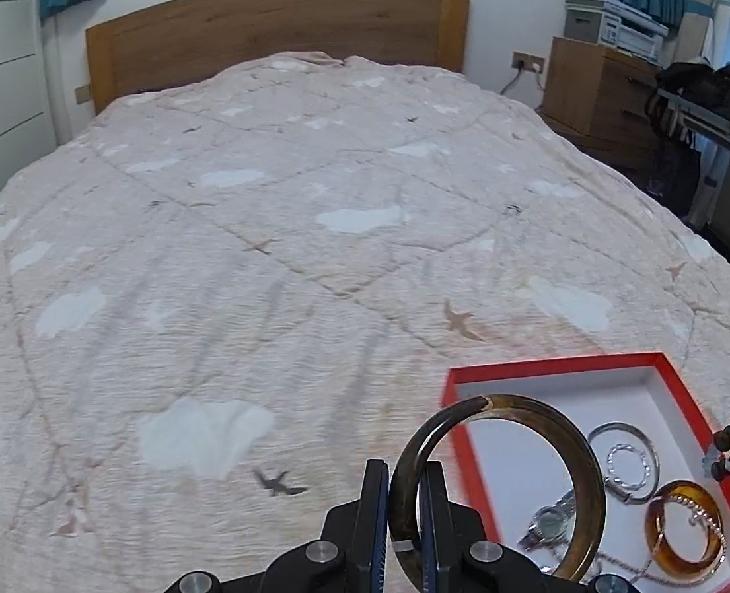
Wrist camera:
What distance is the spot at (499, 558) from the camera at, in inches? Its depth is about 2.6 inches.
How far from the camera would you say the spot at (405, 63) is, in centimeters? Depth: 149.1 centimeters.
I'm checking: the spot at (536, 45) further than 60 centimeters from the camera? yes
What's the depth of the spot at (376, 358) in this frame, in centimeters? I'd estimate 31.3 centimeters.
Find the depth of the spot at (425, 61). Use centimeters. 149.3 centimeters or so.
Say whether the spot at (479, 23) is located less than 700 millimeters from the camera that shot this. no
